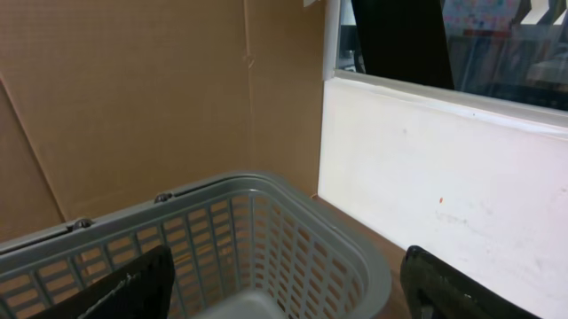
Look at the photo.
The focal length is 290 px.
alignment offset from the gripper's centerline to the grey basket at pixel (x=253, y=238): Left by 2.2 inches / down by 10.6 inches.
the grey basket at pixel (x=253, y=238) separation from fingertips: 16.4 inches.
